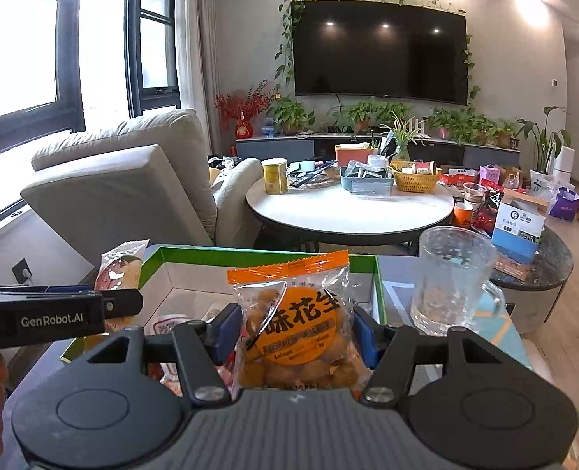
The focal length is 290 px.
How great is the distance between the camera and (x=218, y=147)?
249.1 centimetres

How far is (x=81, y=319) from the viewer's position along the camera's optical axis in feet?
0.380

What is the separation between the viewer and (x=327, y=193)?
974 millimetres

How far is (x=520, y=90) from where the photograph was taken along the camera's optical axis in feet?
6.130

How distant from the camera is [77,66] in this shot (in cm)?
99.9

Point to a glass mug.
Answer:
(453, 277)

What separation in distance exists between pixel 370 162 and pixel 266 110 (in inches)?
63.41

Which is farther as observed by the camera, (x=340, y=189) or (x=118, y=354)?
(x=340, y=189)

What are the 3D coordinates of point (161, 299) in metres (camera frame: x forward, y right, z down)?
(0.351, -0.170, 0.084)

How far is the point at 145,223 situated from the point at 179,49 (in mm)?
1950

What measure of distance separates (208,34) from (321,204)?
2119 mm

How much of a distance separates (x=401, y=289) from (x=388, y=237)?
0.380 m

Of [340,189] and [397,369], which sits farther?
[340,189]

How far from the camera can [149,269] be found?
33.0 centimetres

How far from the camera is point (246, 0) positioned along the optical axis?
192.1 cm

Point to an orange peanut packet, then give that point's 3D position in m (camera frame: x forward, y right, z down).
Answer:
(296,324), at (0.115, 0.003, 0.037)

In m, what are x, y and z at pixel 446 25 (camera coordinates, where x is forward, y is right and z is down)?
(1.760, 1.357, -1.849)

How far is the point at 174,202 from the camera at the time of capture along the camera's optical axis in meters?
0.626

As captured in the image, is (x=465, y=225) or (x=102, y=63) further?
(x=102, y=63)
